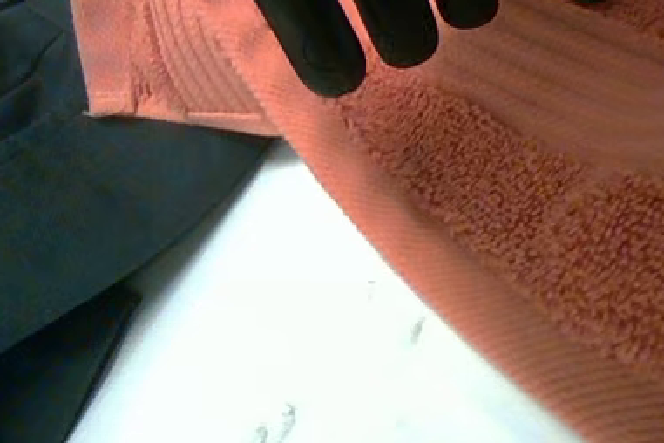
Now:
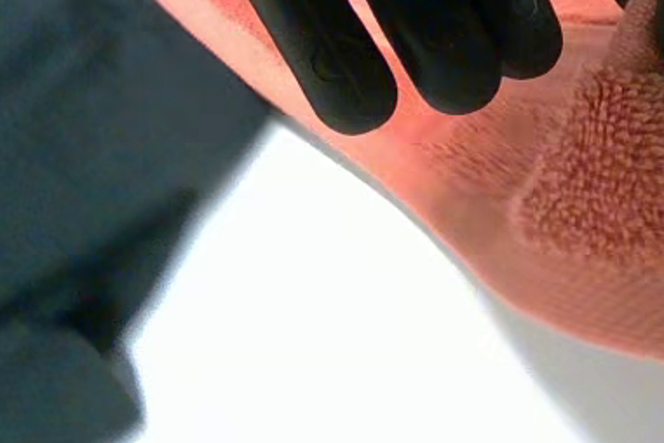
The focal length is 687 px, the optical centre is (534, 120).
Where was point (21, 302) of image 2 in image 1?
out of view
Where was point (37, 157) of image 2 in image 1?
out of view
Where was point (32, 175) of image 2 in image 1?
out of view
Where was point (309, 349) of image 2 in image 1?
out of view
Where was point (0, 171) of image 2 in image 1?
out of view
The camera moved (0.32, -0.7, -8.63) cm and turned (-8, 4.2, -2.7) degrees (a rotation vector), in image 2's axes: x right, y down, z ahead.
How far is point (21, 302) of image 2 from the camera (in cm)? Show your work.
In image 1: out of view, so can't triangulate
Depth by eye ≈ 26.1 cm
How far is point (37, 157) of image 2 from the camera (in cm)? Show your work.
In image 1: out of view, so can't triangulate
Depth by eye ≈ 26.8 cm
